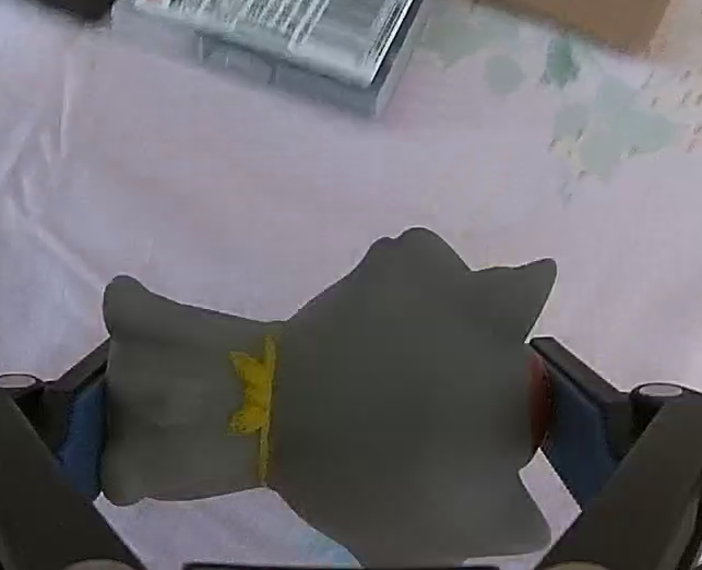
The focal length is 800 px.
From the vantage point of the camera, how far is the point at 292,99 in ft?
0.73

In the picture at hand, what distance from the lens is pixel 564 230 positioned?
21.0 centimetres

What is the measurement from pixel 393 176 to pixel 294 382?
10.9 cm

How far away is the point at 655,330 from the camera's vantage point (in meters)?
0.20

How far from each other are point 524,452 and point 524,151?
0.12 meters

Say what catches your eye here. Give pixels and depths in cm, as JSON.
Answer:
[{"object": "yellow collar", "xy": [252, 394], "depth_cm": 11.8}]

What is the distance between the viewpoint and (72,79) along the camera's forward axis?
224mm

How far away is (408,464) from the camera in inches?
4.56

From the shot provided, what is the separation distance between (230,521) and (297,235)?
2.92 inches

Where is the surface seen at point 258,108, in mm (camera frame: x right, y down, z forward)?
(-26, -49, 222)

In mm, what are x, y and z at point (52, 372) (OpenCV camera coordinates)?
(-73, 23, 191)

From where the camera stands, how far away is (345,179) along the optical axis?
0.21m

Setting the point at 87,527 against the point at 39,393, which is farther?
the point at 39,393

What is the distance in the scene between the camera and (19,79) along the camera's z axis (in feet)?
0.73

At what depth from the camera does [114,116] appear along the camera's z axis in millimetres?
220

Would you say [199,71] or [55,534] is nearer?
[55,534]

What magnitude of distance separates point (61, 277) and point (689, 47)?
0.20 metres

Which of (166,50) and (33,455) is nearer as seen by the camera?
(33,455)
